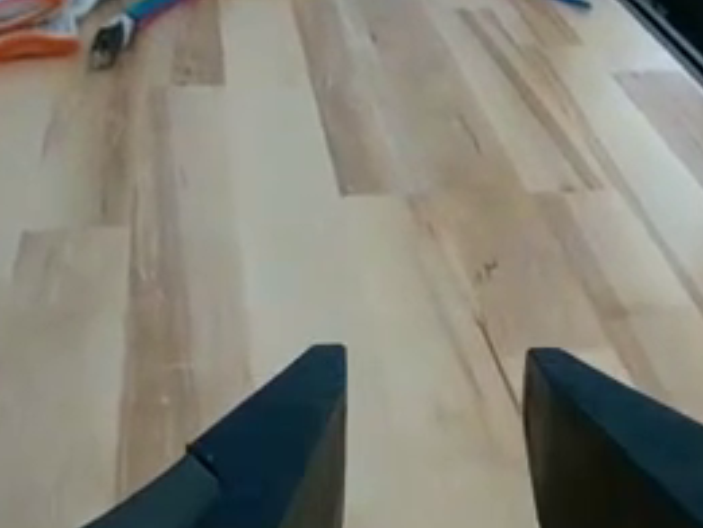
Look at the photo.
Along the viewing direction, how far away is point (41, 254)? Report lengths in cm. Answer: Approximately 34.9 cm
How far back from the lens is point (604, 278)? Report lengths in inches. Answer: Approximately 14.1 in
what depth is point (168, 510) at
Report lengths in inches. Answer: Approximately 2.6 in
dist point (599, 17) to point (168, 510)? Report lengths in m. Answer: Approximately 0.564 m
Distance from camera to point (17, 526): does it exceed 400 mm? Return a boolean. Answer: False
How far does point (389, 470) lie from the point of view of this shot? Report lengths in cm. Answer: Approximately 27.7 cm
